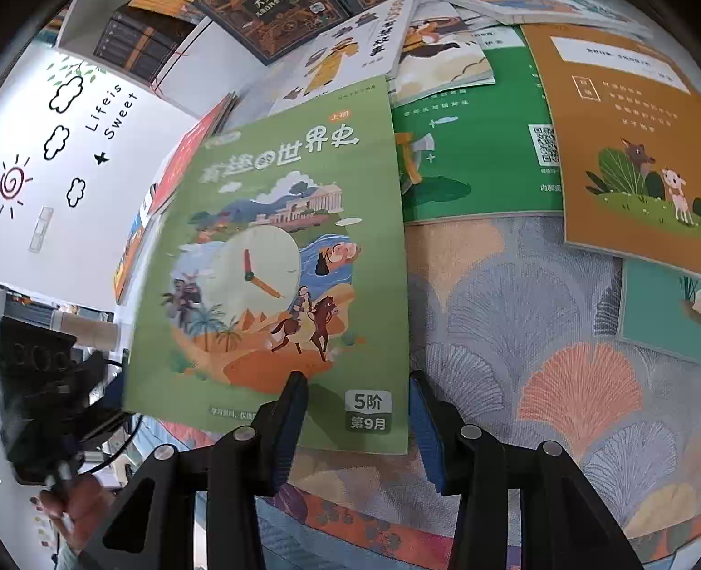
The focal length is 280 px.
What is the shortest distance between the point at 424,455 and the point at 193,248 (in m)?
0.176

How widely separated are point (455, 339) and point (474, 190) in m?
0.069

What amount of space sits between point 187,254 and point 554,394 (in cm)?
21.4

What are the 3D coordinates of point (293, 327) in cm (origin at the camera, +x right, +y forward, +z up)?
(-2.7, 13.0, -2.0)

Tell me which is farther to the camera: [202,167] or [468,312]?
[202,167]

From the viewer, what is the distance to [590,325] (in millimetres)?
78

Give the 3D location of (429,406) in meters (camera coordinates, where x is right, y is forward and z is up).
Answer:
(0.027, 0.086, -0.041)

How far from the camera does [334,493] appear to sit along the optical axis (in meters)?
0.117

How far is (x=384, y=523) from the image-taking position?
0.323 feet

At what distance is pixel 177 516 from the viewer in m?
0.042

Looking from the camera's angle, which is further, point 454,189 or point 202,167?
point 202,167

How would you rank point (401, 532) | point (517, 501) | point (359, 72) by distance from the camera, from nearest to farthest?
point (517, 501) → point (401, 532) → point (359, 72)

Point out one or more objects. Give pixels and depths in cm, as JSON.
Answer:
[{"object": "patterned cloth", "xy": [509, 304], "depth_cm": 10.0}]

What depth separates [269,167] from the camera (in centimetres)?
17.5

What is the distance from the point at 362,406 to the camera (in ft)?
0.364

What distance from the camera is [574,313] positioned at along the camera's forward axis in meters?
0.084

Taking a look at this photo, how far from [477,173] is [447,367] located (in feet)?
0.297

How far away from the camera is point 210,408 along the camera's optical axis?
0.403 feet
